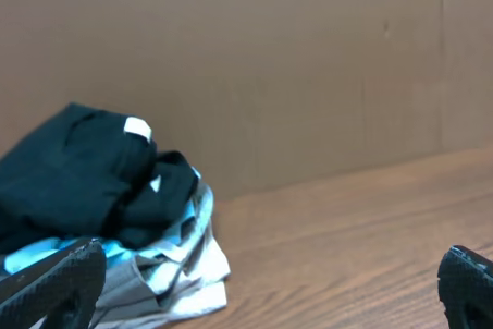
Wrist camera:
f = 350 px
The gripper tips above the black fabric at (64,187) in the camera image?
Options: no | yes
no

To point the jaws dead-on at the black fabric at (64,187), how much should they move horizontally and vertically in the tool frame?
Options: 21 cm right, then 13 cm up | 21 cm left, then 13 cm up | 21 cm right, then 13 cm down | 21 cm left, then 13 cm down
21 cm left, then 13 cm down

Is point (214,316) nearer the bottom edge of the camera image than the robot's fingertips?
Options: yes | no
yes

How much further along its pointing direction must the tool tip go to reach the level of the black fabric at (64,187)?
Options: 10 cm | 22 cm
22 cm

